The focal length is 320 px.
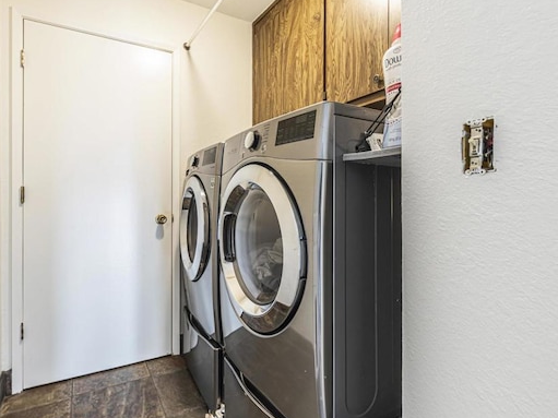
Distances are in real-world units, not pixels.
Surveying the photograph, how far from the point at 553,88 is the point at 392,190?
0.54 m

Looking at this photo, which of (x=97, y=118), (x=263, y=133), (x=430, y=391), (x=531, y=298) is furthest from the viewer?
(x=97, y=118)

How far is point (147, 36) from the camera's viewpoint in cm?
200

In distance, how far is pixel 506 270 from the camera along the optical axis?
50 cm

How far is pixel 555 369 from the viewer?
454 millimetres

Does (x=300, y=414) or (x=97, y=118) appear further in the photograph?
(x=97, y=118)

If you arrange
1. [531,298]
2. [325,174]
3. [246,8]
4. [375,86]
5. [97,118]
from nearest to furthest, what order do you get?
[531,298] < [325,174] < [375,86] < [97,118] < [246,8]

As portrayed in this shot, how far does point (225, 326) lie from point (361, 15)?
1548mm

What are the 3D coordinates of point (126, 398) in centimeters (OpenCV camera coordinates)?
(-80, 100, 161)

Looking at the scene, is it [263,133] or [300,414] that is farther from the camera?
[263,133]

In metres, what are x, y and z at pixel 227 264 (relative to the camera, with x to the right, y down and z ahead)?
(-0.21, 0.23, 1.27)

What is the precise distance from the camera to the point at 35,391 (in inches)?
65.1

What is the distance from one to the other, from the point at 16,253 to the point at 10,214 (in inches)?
8.5

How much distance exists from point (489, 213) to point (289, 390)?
2.39ft

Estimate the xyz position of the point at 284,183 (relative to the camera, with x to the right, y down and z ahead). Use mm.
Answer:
(13, -73, 933)

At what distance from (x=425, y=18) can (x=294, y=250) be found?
1.93 ft

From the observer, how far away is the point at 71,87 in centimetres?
178

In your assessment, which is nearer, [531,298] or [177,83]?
[531,298]

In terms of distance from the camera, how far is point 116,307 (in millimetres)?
1911

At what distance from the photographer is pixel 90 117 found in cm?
183

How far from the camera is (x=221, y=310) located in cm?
135

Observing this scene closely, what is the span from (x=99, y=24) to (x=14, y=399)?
7.05 feet

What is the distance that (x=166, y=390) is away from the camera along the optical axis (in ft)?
5.60
